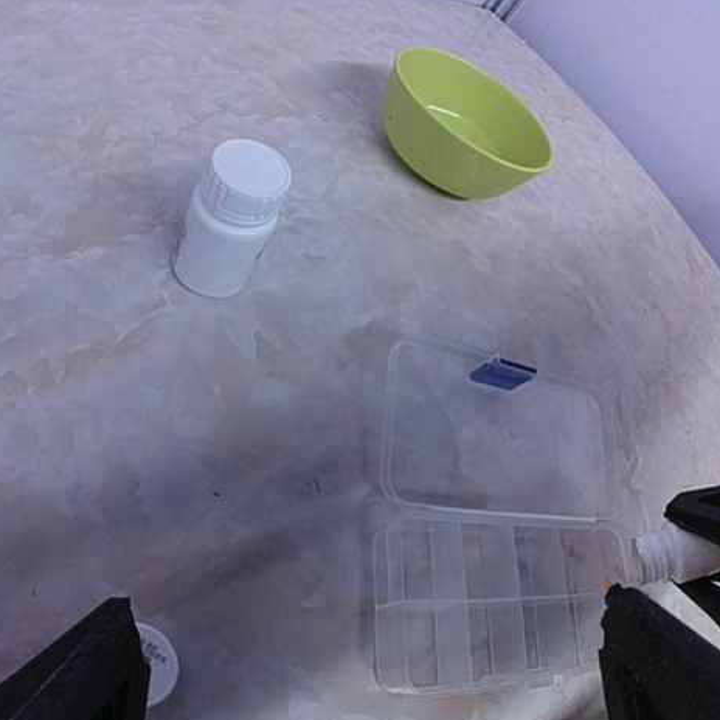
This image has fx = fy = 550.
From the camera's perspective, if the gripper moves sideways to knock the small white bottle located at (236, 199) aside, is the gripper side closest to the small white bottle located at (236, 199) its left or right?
left
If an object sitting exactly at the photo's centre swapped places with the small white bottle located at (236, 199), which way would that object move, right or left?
left
